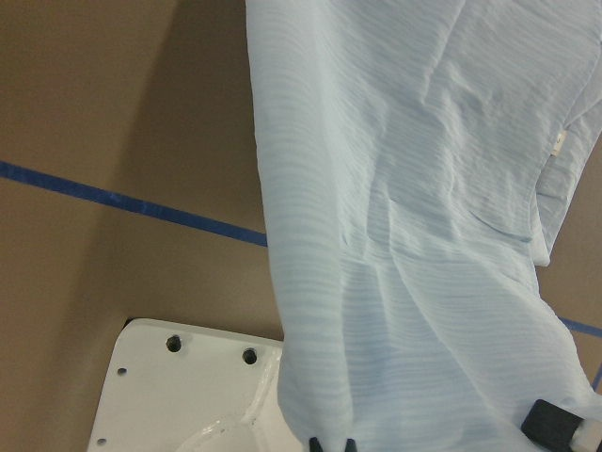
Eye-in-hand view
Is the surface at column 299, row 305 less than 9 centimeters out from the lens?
No
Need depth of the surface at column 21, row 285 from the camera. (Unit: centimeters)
30.2 centimeters
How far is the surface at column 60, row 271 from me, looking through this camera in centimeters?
30.7 centimeters
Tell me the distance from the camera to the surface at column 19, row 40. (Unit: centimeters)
27.1 centimeters
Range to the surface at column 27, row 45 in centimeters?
27.2 centimeters
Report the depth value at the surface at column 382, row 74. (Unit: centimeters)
32.3 centimeters
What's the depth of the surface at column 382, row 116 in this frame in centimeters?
33.0 centimeters
